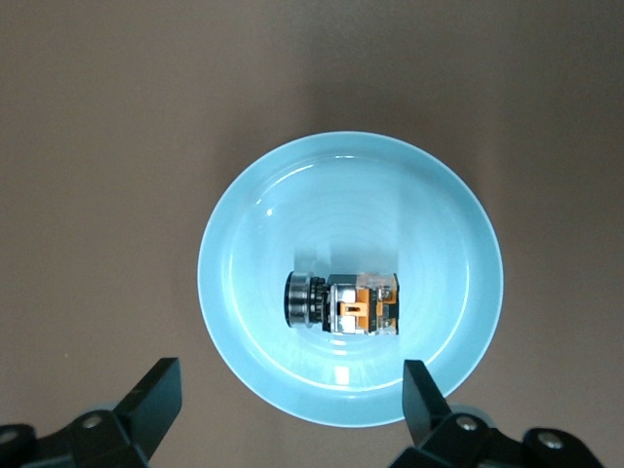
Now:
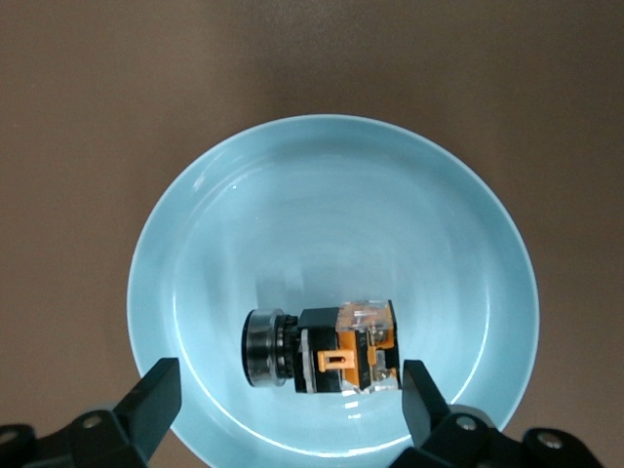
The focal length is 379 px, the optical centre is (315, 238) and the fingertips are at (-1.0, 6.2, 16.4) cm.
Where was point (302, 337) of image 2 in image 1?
[331, 290]
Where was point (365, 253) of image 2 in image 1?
[378, 236]
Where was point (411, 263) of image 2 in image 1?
[413, 246]
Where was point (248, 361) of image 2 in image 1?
[289, 306]
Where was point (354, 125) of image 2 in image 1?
[379, 141]
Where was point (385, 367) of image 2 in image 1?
[388, 317]
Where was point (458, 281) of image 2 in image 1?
[447, 261]
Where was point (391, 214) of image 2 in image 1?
[401, 209]
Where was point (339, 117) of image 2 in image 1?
[368, 134]
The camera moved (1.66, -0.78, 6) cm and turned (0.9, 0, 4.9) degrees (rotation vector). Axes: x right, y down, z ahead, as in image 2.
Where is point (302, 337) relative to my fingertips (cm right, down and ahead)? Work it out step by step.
In image 1: (331, 290)
Lens distortion: small
With the camera's turn undone = (331, 290) rotated by (-0.9, 0, -4.9) degrees = (336, 295)
Parallax in y = 295 − 337 = -42 px
Pixels from centre = 295 − 238 = 57 px
Depth = (focal length × move down − pixels from centre × move ahead) / parallax = (379 × (-0.78) − 57 × 6) / (-42) = (-295.62 − 342) / (-42) = -637.62 / (-42) = 15.2 cm
Right of the camera = (x − centre x) × depth / focal length = (302 − 315) × 15.2 / 379 = -0.5 cm
Down from the camera = (y − centre y) × depth / focal length = (337 − 238) × 15.2 / 379 = 4.0 cm
From the fingertips = (right, down, depth) − fingertips = (-0.5, 4.0, 15.2) − (-1.0, 6.2, 16.4) = (0.5, -2.2, -1.2) cm
Would the fingertips close on that exact spot? no
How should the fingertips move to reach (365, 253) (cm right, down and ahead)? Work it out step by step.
In image 1: (378, 236)
Lens distortion: small
With the camera's turn undone = (378, 236) rotated by (-0.9, 0, -4.9) degrees = (378, 237)
Parallax in y = 237 − 253 = -16 px
Pixels from centre = 237 − 238 = -1 px
Depth = (focal length × move down − pixels from centre × move ahead) / parallax = (379 × (-0.78) − (-1) × 6) / (-16) = (-295.62 − (-6)) / (-16) = -289.62 / (-16) = 18.1 cm
Right of the camera = (x − centre x) × depth / focal length = (365 − 315) × 18.1 / 379 = 2.4 cm
Down from the camera = (y − centre y) × depth / focal length = (253 − 238) × 18.1 / 379 = 0.7 cm
From the fingertips = (right, down, depth) − fingertips = (2.4, 0.7, 18.1) − (-1.0, 6.2, 16.4) = (3.4, -5.5, 1.7) cm
Would the fingertips close on that exact spot? no
